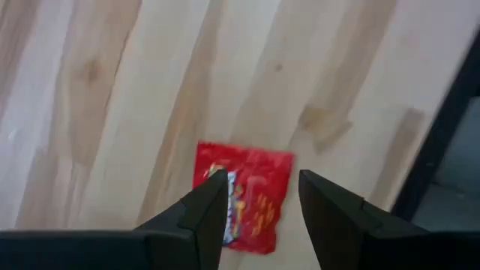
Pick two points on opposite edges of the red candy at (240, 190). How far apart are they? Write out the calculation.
Actual size ~ 8.5 cm
Endpoints: (232, 249), (246, 147)
Size in the image = sqrt((246 - 232)**2 + (249 - 147)**2) = 103 px
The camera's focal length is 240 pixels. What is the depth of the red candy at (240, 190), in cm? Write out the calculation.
Distance = focal length * actual size / size in the image = 240 * 8.5 / 103 = 19.8 cm
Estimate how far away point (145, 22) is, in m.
0.170
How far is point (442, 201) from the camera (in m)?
0.198
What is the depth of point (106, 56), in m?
0.173
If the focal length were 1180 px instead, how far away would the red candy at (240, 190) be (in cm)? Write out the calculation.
Distance = focal length * actual size / size in the image = 1180 * 8.5 / 103 = 97.4 cm
